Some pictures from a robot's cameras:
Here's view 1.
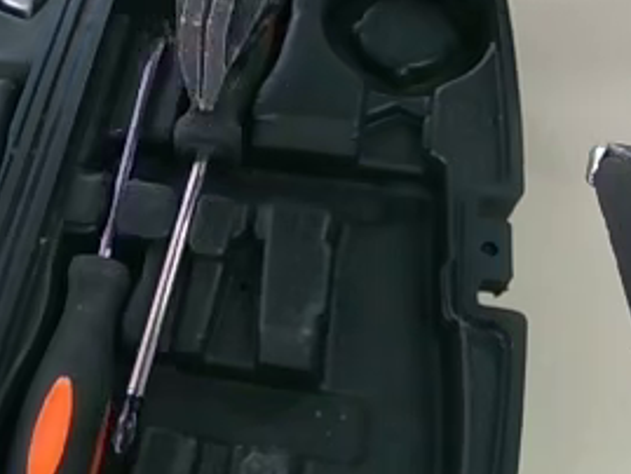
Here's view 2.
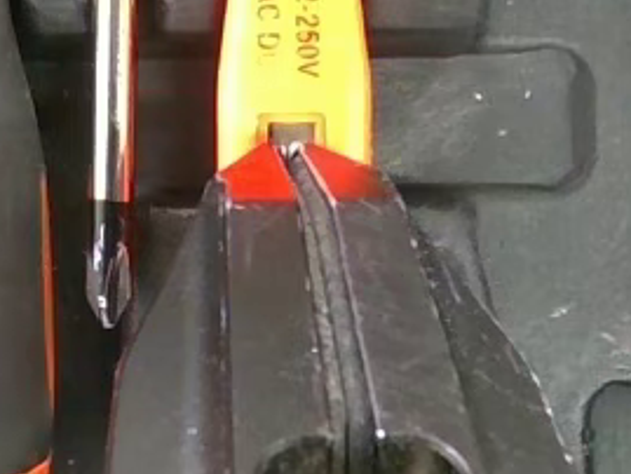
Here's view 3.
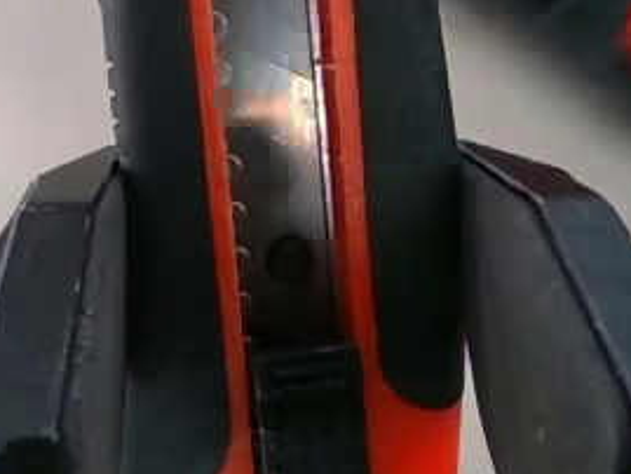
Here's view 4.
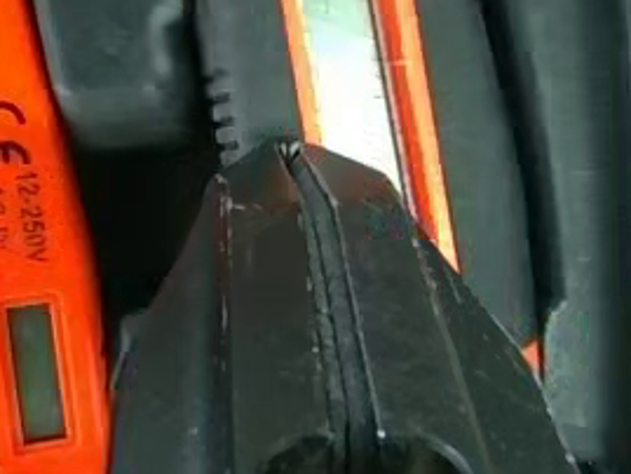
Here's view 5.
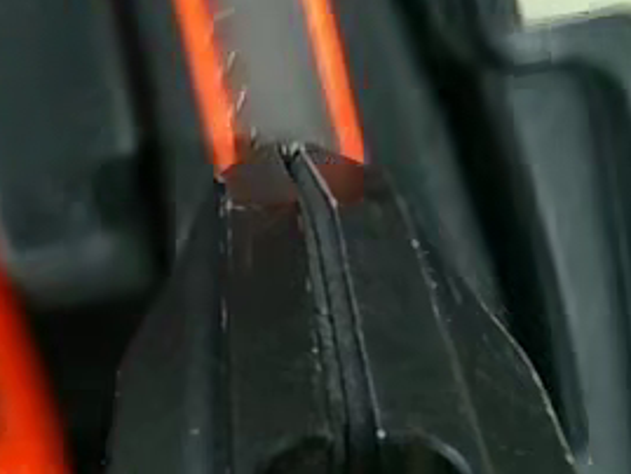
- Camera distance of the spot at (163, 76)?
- 0.100 m
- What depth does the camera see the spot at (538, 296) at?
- 0.104 m
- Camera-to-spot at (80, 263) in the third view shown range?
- 0.072 m
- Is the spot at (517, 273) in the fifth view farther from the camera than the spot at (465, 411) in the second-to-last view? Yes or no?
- yes
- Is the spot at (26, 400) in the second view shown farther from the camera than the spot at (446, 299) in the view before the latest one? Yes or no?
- yes
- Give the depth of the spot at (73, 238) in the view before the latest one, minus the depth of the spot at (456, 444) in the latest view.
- 0.050 m
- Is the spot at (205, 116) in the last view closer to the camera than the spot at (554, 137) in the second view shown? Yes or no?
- yes
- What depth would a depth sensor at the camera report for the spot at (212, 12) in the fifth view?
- 0.100 m
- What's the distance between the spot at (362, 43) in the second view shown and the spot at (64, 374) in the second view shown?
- 0.054 m
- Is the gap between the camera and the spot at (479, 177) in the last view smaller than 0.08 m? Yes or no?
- no
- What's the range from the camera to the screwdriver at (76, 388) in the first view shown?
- 0.245 m
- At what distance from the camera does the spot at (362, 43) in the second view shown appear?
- 0.105 m
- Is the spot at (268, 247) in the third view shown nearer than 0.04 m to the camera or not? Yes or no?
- no
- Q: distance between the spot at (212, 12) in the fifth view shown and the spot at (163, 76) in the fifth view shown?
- 0.009 m
